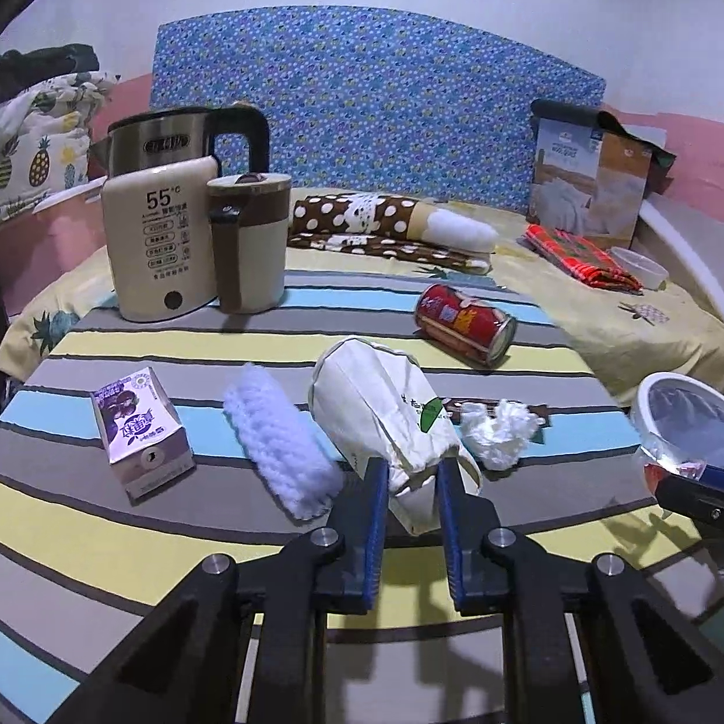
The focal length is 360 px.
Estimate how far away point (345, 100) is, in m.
1.04
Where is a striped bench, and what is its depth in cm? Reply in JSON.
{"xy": [127, 524], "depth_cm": 13.9}
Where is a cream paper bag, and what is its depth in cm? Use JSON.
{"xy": [384, 415], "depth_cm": 13.2}
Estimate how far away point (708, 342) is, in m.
0.72
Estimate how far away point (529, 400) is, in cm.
29.0
